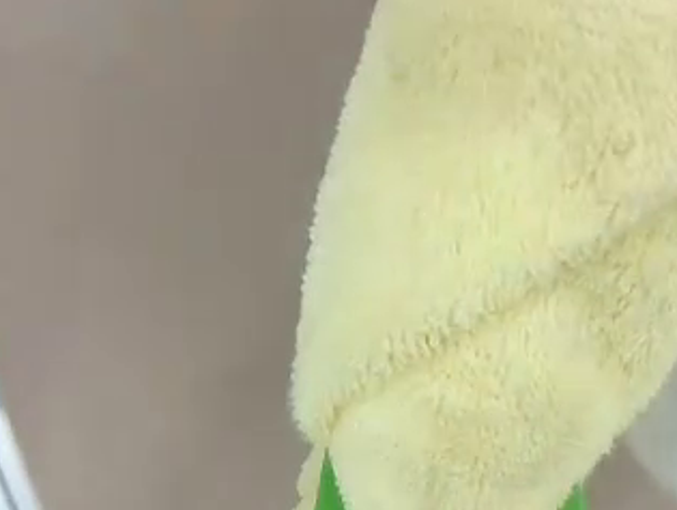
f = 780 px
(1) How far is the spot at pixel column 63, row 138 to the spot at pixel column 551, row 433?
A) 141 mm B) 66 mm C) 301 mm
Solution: C) 301 mm
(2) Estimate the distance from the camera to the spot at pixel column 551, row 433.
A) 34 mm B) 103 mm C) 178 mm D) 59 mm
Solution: B) 103 mm
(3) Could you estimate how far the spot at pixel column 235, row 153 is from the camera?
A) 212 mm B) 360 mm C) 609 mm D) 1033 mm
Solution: B) 360 mm
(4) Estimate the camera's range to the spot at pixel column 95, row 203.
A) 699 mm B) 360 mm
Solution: B) 360 mm
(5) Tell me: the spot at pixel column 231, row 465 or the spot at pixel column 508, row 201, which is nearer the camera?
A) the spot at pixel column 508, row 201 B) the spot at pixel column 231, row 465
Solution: A) the spot at pixel column 508, row 201
